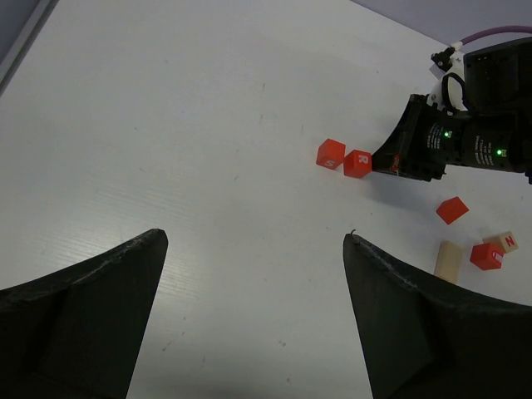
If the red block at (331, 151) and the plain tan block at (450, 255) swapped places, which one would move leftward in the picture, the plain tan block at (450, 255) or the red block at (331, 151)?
the plain tan block
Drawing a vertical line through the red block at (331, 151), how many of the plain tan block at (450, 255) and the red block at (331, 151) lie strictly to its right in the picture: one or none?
one
